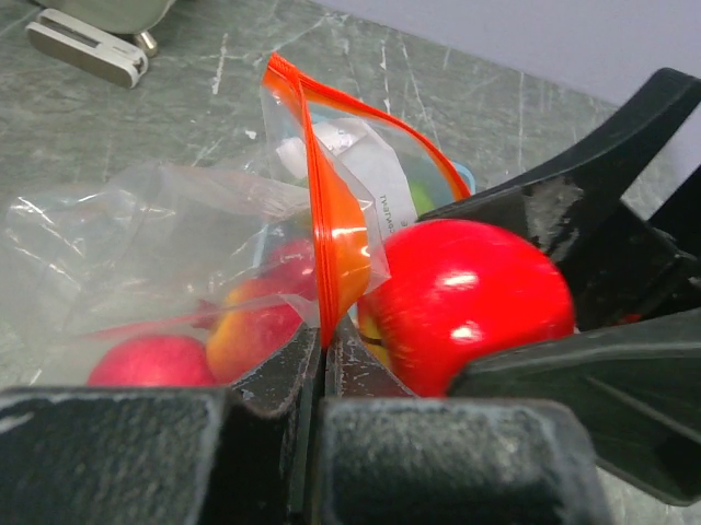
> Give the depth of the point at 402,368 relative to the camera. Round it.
around 13 centimetres
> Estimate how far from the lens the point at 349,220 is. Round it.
around 11 centimetres
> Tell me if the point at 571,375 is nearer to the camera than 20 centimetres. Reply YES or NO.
YES
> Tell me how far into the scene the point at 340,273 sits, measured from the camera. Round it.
around 11 centimetres
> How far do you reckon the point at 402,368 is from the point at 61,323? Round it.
around 32 centimetres
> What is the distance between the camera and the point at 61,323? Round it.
around 34 centimetres
